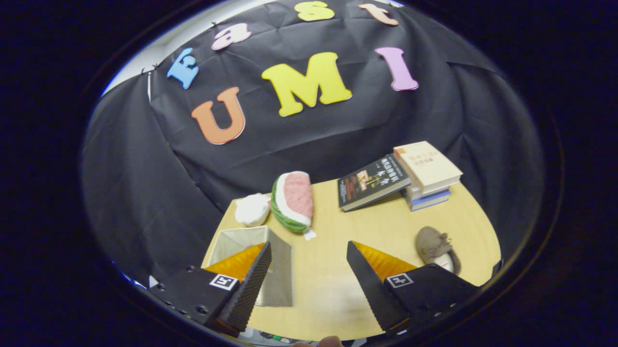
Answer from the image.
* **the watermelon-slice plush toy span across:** 0.146 meters.
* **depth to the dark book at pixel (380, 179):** 0.514 meters.
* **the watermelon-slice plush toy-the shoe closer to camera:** The shoe.
